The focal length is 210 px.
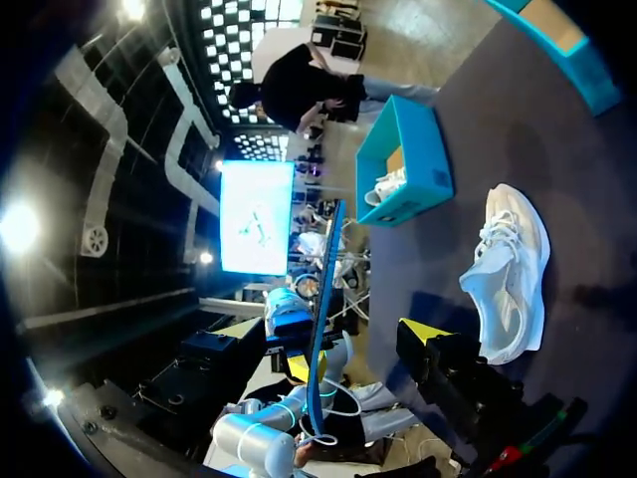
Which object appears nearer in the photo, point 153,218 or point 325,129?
point 153,218

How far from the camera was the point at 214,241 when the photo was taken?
5.98 m

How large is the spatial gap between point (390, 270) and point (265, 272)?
140.7 cm

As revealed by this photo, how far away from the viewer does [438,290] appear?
1.601 ft

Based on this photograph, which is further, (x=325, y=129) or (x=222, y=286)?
(x=325, y=129)

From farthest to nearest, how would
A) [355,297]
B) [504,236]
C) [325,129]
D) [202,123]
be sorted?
[325,129]
[202,123]
[355,297]
[504,236]

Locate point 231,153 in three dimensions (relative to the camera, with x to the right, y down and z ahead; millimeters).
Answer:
(-3424, -3084, 6048)

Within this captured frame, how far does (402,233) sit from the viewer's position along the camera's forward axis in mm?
703

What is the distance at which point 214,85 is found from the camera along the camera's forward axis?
397.3 centimetres

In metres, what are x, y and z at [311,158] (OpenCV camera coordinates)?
(-0.682, -2.747, 6.292)

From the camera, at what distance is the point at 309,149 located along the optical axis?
20.925 feet

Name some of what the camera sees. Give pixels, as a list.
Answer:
- insole (322, 289)

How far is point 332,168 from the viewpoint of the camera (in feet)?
18.74

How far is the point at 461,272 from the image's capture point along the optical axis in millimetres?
411

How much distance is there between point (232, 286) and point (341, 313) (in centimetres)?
479.5

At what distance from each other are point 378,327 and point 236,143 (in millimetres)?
7235

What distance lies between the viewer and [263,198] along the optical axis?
1682 mm

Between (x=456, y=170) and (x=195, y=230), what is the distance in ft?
21.69
